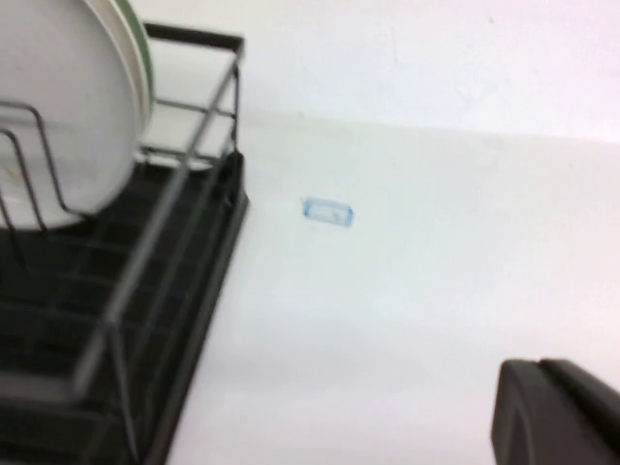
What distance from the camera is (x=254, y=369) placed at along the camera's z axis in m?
0.332

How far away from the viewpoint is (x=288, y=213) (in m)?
0.434

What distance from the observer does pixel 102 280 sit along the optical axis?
35.9cm

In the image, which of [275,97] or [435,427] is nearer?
[435,427]

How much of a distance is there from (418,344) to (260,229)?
0.138 m

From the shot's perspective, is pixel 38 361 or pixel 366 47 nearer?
pixel 38 361

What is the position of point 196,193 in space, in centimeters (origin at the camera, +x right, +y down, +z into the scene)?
(-8.2, -3.8, 43.2)

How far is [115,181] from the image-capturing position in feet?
1.228

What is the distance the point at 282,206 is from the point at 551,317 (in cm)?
20.1

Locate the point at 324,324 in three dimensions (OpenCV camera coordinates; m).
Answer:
(0.010, 0.049, 0.363)

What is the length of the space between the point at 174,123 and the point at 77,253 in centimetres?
16.7

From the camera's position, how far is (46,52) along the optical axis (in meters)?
0.334

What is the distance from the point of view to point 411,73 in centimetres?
54.2

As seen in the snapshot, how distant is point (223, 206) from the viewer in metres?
0.414

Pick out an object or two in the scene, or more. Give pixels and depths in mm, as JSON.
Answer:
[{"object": "plate", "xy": [58, 108], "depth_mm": 352}]

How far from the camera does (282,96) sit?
0.556 meters

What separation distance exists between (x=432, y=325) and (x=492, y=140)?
0.793 feet
